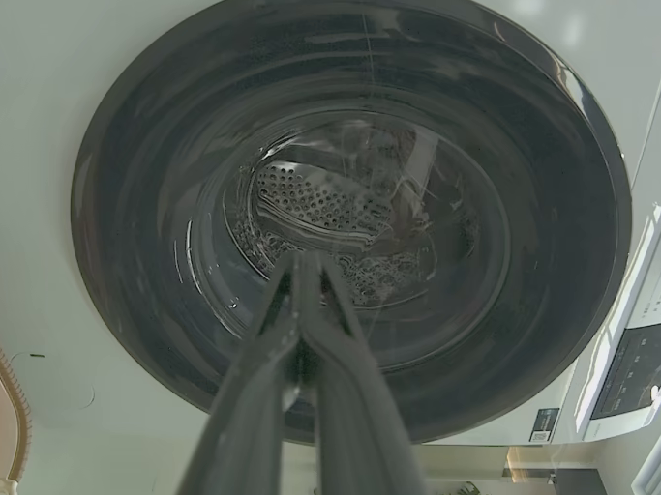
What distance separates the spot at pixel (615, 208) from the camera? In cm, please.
39
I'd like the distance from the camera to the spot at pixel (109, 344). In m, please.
0.52
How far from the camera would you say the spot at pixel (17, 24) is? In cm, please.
36
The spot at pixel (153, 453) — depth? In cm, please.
63
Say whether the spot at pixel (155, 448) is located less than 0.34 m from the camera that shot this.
No.
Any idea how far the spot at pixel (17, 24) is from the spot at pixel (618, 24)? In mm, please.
461
